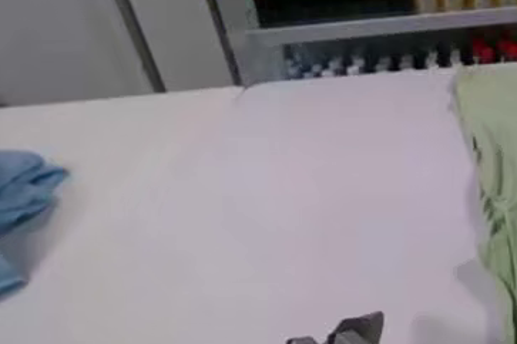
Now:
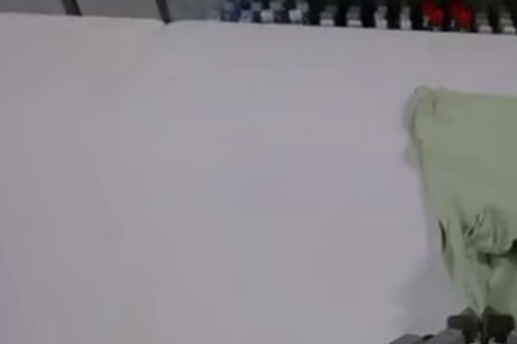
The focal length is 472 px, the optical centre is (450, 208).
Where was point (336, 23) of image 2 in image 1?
[390, 71]
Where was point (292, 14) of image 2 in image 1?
[350, 70]
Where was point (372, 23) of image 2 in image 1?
[424, 67]
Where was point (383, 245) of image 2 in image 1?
[468, 270]
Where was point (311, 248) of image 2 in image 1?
[397, 278]
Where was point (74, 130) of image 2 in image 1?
[175, 189]
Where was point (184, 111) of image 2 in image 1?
[267, 163]
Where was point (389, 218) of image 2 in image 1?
[470, 243]
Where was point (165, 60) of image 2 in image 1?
[246, 120]
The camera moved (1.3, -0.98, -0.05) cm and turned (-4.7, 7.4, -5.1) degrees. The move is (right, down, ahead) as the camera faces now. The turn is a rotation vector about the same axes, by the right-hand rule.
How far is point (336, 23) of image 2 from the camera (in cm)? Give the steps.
Match in image 1: (390, 71)
Lens distortion: small
Without the rotation = (390, 71) rotated by (4.7, -7.4, 5.1) degrees = (339, 16)
Shift in y = 16 - 23 = -7 px, too small to triangulate
Depth ≈ 130.1 cm
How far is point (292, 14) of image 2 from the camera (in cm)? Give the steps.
Match in image 1: (350, 70)
Lens distortion: small
Without the rotation = (350, 70) rotated by (4.7, -7.4, 5.1) degrees = (296, 9)
Shift in y = 9 - 14 = -5 px, too small to triangulate
Depth ≈ 124.0 cm
